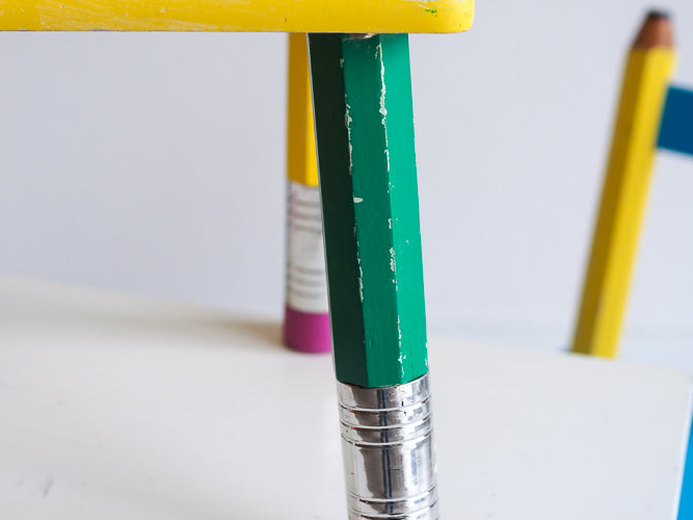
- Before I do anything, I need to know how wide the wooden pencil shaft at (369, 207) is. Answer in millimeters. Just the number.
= 40
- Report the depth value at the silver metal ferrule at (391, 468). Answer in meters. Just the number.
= 0.759
